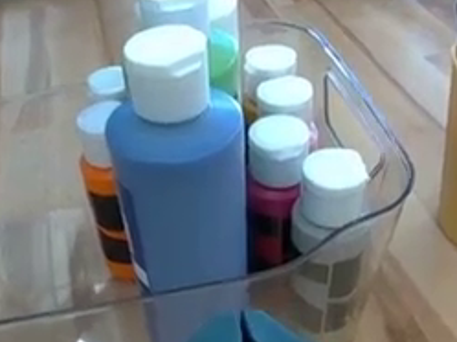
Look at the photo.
**How far back from the lens is the light purple bottle seen at <173, 127>, in cm? Round it.**
Roughly 20 centimetres from the viewpoint.

**Jaw opening for the white cap seen at <166, 50>, in cm? Round it.**
Close to 3 centimetres.

